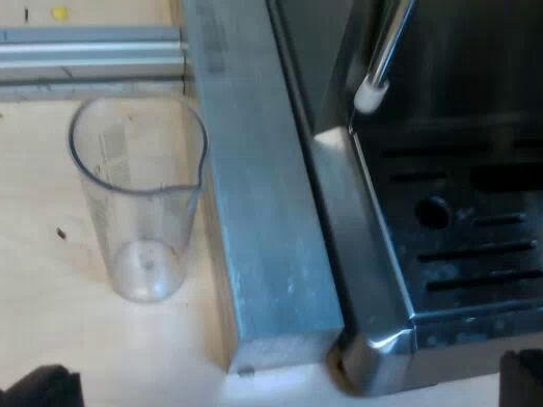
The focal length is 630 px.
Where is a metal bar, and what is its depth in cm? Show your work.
Location: (266, 228)
Edges: (214, 187), (307, 175)
Apparent size = sqrt((307 - 214)^2 + (187 - 175)^2) = 94 px
Actual size ≈ 4.9 cm
Distance = focal length * actual size / apparent size = 630 * 4.9 / 94 = 32.8 cm
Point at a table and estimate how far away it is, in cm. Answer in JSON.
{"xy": [1, 270], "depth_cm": 32.9}
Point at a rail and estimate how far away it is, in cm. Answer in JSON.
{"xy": [53, 52], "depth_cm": 36.1}
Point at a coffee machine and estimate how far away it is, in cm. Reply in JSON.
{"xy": [479, 239], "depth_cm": 31.8}
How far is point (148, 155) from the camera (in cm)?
28.6
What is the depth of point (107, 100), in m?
0.259
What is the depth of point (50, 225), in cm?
34.5
